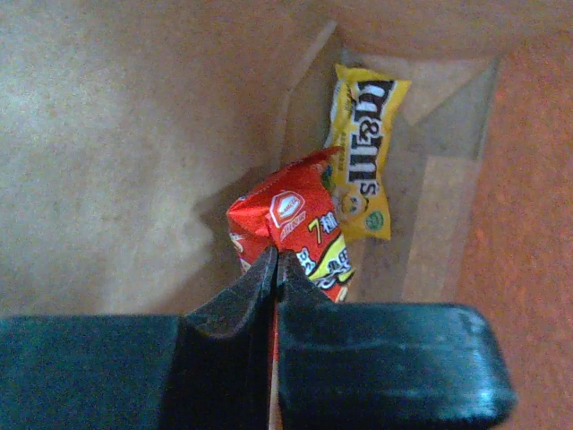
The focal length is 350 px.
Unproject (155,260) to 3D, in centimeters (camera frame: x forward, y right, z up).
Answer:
(16.2, -6.4, -2.2)

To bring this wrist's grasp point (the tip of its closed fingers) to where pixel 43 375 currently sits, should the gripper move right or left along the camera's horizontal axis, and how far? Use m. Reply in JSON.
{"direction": "left", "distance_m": 0.019}

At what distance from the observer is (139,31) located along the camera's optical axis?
5.35 inches

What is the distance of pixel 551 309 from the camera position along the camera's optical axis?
19.8 centimetres

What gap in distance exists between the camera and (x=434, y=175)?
9.52 inches

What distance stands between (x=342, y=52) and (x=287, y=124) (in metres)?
0.065

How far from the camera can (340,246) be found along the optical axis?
0.178m

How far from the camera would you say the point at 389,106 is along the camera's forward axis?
21.8 cm

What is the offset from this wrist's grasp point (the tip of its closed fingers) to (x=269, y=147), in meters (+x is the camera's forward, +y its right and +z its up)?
(0.052, -0.010, 0.054)

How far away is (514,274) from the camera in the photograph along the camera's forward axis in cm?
21.9

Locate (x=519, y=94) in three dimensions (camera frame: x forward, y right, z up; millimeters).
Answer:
(208, 135, 70)

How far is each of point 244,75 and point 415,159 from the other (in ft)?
0.425

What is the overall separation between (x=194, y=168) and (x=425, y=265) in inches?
7.10

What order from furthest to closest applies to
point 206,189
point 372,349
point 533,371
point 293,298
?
point 533,371
point 206,189
point 293,298
point 372,349

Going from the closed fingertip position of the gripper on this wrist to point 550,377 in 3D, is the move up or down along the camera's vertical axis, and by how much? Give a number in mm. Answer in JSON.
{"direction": "down", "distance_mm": 78}

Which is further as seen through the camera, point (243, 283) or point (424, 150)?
point (424, 150)

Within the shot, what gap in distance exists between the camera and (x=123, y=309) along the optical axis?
155 millimetres

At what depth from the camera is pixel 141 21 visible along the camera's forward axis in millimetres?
136

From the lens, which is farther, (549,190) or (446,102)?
(446,102)

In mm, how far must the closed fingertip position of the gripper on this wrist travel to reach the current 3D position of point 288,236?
7

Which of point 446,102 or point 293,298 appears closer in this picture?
point 293,298

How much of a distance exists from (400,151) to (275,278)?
0.164m

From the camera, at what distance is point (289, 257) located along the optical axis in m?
0.128

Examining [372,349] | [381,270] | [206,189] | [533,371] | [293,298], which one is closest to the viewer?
[372,349]

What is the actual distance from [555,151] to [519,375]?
13.6 cm

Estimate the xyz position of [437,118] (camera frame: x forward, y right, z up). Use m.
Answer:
(0.233, 0.096, 0.062)

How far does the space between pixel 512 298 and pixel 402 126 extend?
130mm
